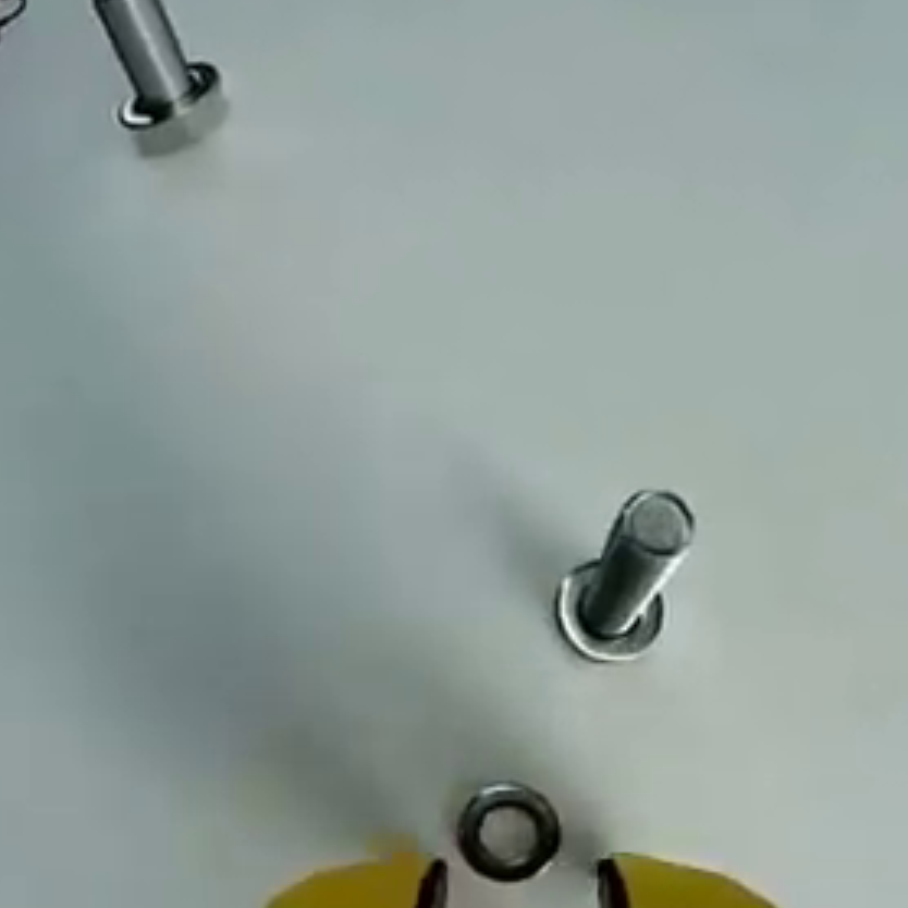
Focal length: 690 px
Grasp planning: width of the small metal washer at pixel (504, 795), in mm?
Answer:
19 millimeters.
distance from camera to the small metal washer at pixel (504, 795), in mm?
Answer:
127 millimeters.
